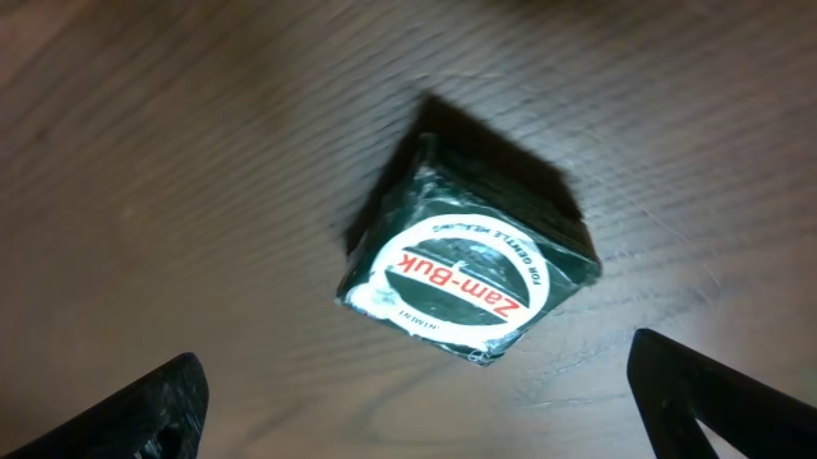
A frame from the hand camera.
> How wide is the green packet, so I know how far to open the claw, in mm?
63
> Distance of the green packet from the lens, in mm?
123
